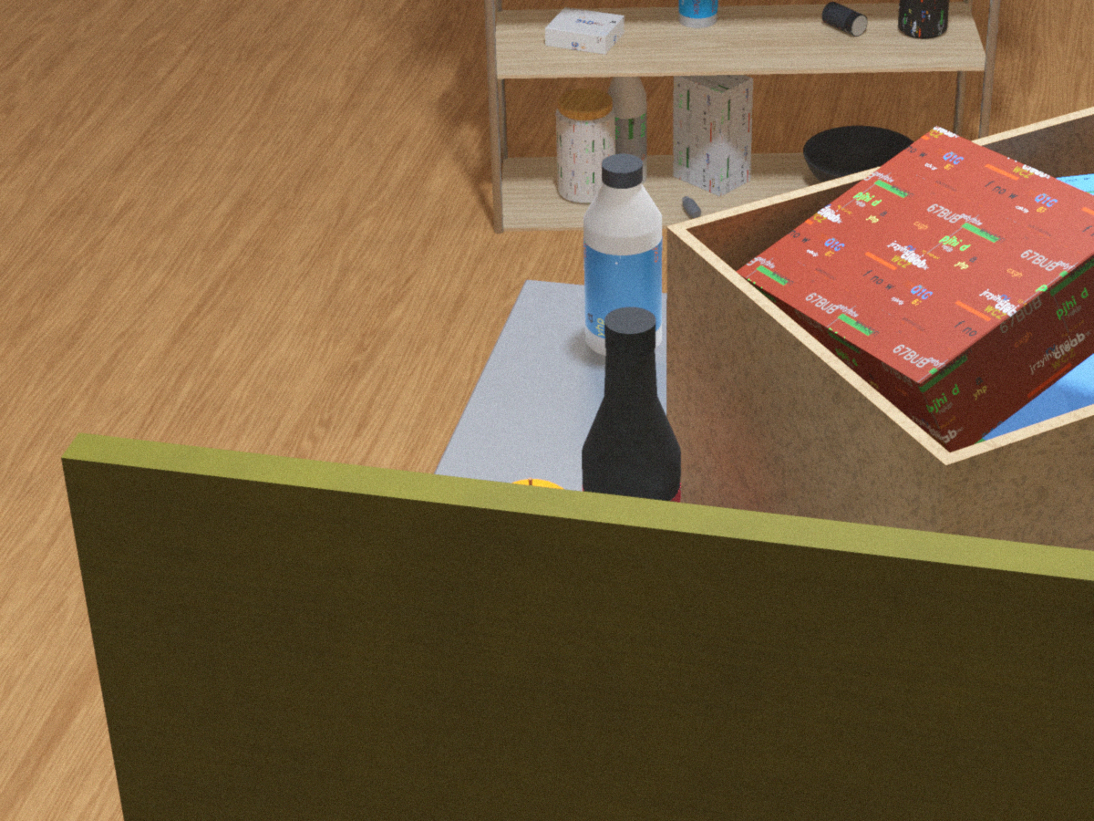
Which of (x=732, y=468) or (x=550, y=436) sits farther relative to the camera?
(x=550, y=436)

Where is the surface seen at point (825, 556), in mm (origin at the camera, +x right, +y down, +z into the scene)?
(115, 60, 954)

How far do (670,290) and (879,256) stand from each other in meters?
0.14

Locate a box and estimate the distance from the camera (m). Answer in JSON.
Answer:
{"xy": [944, 284], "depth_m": 1.352}

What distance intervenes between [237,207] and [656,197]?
2.055ft

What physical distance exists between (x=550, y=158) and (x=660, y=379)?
1.87 metres

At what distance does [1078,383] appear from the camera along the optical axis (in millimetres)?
1452

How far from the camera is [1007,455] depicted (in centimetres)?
125.3

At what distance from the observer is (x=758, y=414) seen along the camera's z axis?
55.73 inches

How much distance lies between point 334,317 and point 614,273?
152.5cm

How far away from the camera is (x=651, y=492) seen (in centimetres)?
137.8

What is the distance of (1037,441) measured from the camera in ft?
4.13

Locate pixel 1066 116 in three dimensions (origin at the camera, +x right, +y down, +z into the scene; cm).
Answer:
(35.2, -20.0, 157.0)

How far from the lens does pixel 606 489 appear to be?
137.9cm

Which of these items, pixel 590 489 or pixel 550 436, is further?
pixel 550 436

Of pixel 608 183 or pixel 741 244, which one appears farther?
pixel 608 183

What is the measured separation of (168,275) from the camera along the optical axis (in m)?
3.29

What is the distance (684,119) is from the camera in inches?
134.66
